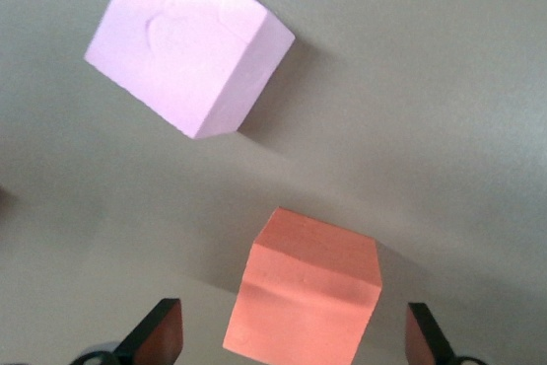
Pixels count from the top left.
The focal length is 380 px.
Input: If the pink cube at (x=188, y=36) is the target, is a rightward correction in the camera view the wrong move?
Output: yes
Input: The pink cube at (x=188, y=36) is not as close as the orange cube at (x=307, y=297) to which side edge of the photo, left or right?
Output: right
